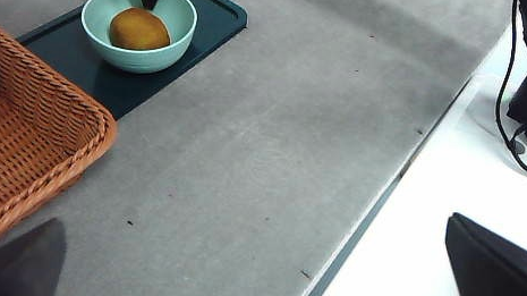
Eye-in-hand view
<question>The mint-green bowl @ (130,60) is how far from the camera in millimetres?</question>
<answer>538</answer>
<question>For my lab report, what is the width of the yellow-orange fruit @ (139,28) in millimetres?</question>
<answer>61</answer>
